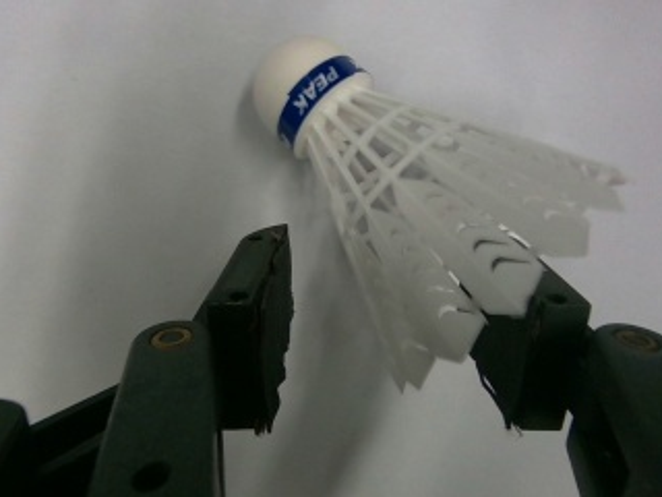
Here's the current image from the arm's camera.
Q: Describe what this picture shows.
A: A white plastic shuttlecock with a blue band lies on a pale surface, with the dark jaws of a gripper at the lower left and right.
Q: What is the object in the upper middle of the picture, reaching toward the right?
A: It is a shuttlecock.
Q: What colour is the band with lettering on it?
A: The band is blue.
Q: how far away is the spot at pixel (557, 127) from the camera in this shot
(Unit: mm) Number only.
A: 128
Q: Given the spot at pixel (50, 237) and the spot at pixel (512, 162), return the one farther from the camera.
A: spot at pixel (50, 237)
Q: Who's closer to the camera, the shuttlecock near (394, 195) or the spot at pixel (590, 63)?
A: shuttlecock near (394, 195)
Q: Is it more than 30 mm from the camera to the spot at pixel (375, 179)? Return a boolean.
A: True
